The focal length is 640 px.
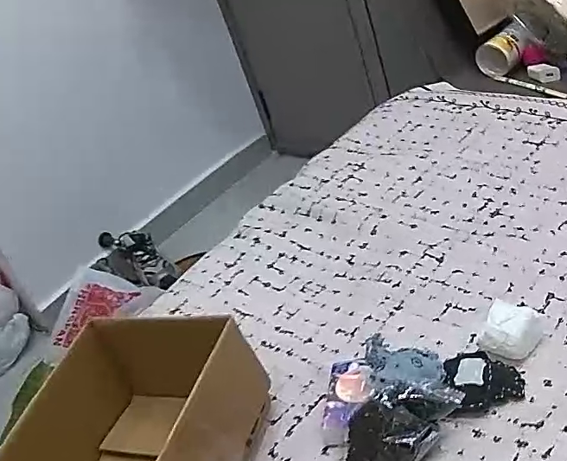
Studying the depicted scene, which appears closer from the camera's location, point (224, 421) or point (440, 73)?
point (224, 421)

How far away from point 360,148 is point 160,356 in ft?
1.417

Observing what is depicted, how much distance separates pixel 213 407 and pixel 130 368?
15.1 centimetres

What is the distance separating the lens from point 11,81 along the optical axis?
1.424 metres

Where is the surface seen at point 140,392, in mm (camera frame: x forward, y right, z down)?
(569, -132, 146)

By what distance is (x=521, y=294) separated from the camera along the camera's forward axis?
0.519 m

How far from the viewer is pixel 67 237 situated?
160.2 cm

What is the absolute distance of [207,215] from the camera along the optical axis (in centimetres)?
184.5

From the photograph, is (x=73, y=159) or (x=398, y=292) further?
(x=73, y=159)

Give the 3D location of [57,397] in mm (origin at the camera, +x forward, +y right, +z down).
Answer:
(492, -186, 132)

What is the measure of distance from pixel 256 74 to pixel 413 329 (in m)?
1.520

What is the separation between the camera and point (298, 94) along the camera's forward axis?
187.0 cm

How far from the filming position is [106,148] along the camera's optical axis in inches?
64.79

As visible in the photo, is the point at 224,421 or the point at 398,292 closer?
the point at 224,421

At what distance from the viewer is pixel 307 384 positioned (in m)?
0.527

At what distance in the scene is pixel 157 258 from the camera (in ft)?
5.134

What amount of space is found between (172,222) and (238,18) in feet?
2.071
